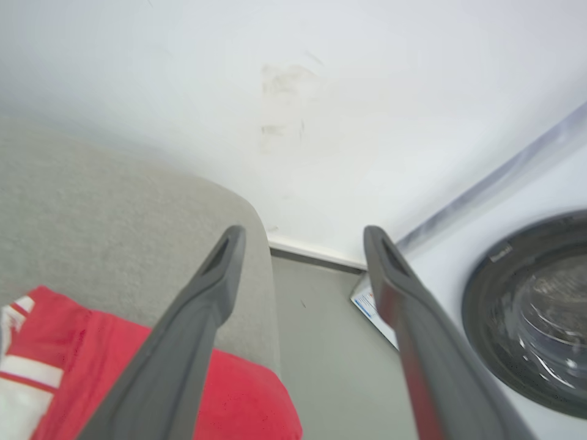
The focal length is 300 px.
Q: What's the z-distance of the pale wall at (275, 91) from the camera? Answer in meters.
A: 0.50 m.
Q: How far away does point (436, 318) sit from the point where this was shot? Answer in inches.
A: I'd say 3 in.
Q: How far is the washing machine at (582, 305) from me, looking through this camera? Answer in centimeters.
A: Close to 64 cm.
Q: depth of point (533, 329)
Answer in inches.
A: Its depth is about 29 in.
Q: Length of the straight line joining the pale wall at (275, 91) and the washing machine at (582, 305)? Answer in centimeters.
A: About 80 cm, straight-line.
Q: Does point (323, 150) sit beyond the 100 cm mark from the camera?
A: Nope
